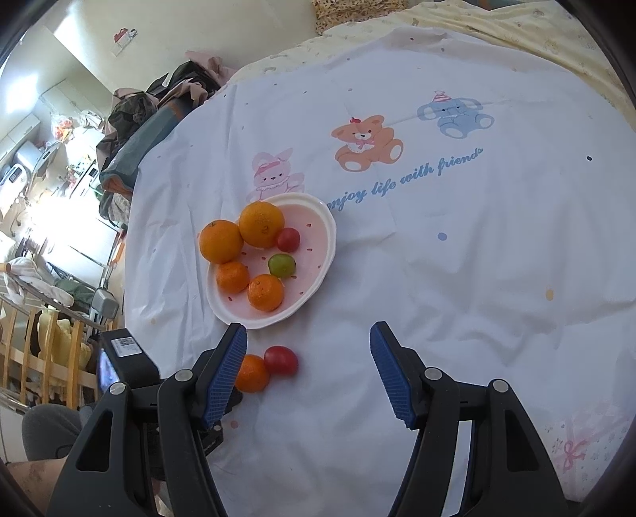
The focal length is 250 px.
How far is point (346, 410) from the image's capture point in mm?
194

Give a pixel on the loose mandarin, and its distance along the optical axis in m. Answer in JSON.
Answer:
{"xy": [251, 373], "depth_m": 0.230}

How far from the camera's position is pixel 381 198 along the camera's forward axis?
0.284 meters

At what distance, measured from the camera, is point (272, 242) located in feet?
1.063

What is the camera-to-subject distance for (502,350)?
0.509 ft

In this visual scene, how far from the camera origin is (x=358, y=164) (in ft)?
1.064

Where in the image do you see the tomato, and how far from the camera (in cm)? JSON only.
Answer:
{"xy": [280, 360], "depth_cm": 23.2}

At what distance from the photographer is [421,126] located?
11.90 inches

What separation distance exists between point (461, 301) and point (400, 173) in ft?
0.589

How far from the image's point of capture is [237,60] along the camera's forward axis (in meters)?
1.040

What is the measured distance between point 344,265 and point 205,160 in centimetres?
45.7

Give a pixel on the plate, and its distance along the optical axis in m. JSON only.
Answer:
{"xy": [324, 243], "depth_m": 0.292}

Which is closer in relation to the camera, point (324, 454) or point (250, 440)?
point (324, 454)

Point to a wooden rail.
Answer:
(48,358)

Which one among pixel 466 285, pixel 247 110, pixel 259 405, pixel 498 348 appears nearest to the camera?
pixel 498 348

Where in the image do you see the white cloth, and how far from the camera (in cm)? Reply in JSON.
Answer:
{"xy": [457, 247], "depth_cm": 21.3}

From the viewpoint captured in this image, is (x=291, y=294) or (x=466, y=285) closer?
(x=466, y=285)

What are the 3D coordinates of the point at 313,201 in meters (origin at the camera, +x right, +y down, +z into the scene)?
(0.007, -0.082, 0.314)

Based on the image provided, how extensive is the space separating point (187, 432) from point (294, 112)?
569 mm

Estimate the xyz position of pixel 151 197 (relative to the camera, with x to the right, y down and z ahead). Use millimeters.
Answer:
(-371, -158, 480)

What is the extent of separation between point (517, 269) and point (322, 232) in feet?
0.750

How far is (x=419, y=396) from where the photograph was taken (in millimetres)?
63
